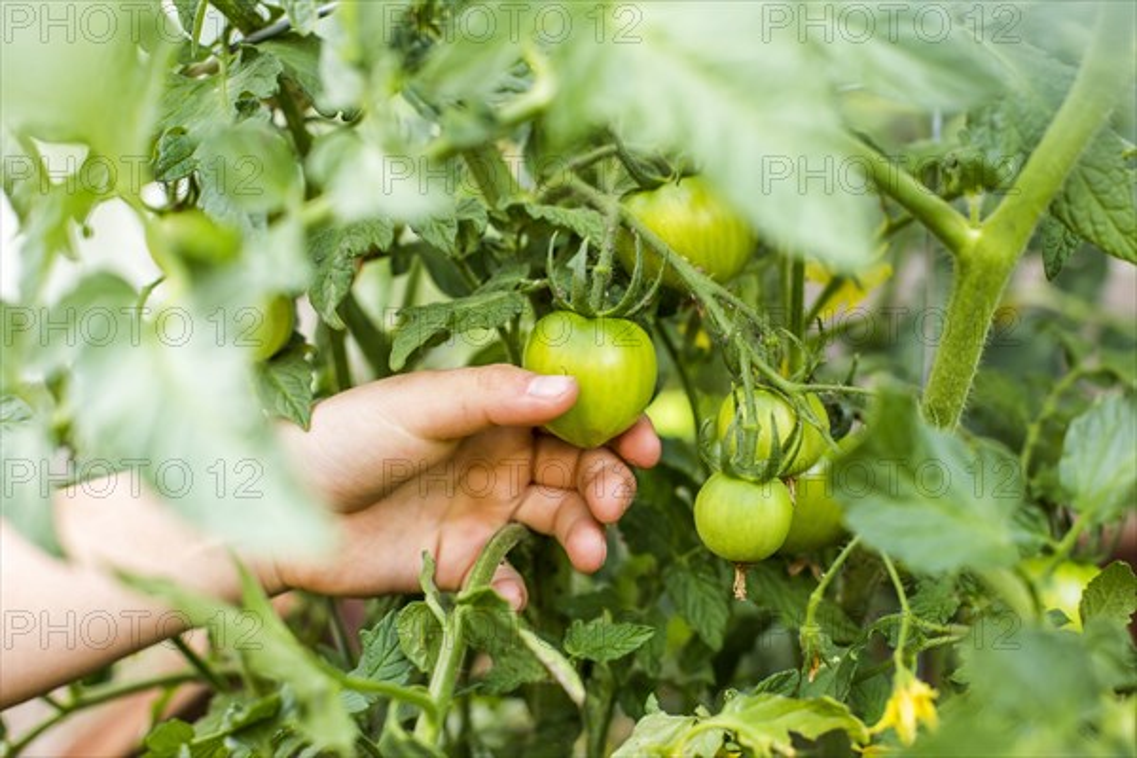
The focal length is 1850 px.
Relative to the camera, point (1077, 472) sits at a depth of 0.450m.
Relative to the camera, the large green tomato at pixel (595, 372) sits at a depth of 0.559m.
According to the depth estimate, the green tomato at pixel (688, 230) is 0.571m from the camera.
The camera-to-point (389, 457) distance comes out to 0.615m.
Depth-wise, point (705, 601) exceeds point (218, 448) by 0.240m.
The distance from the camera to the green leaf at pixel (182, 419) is 0.386m.
